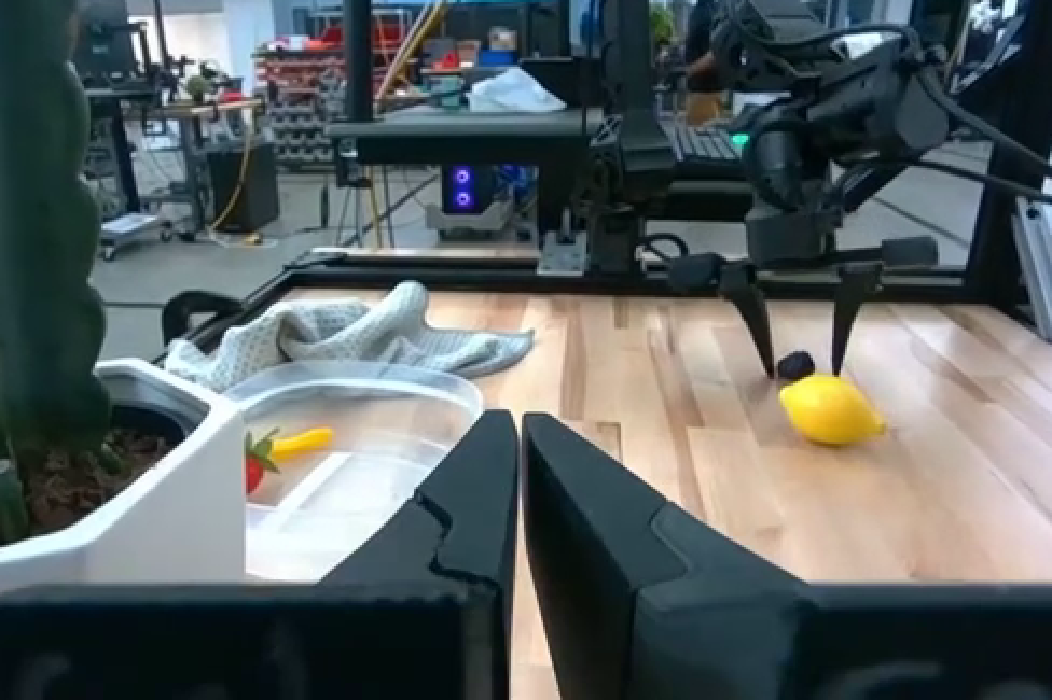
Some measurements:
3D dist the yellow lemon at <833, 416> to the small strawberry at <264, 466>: 38.4 centimetres
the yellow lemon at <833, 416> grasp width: 4.9 centimetres
